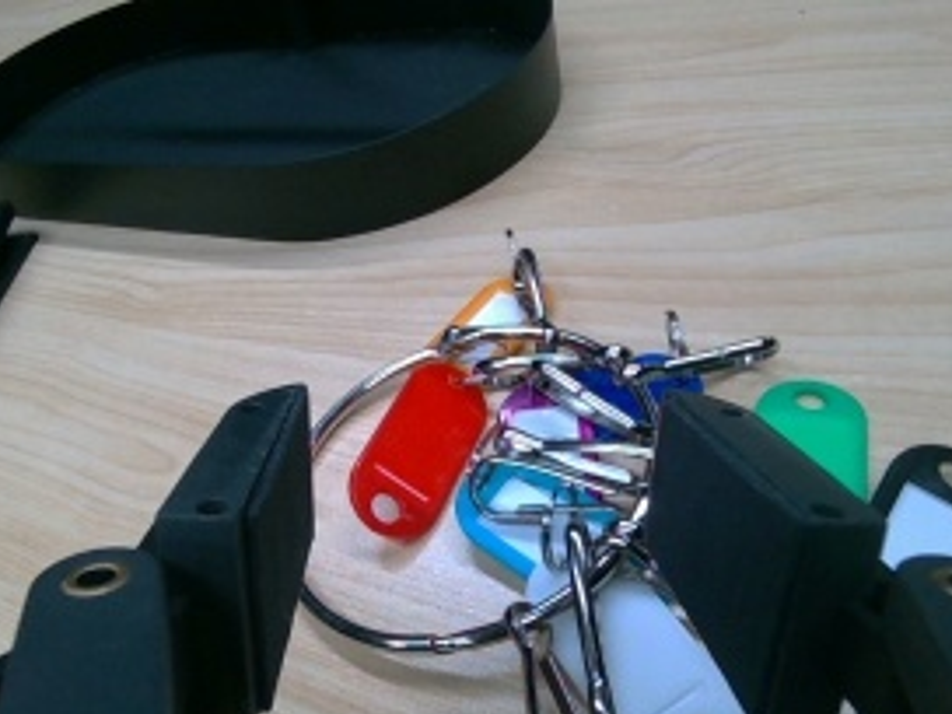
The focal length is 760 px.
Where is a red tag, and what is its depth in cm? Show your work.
Position in the image: (411, 463)
Edges: (378, 426), (455, 474)
Size in the image = sqrt((455 - 378)**2 + (474 - 426)**2) = 91 px
Real size ~ 2.1 cm
Depth = focal length * real size / size in the image = 760 * 2.1 / 91 = 17.5 cm
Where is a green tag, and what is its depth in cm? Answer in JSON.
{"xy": [810, 411], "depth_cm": 16.2}
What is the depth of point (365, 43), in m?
0.356
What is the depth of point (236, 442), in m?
0.088
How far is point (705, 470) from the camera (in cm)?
8.7
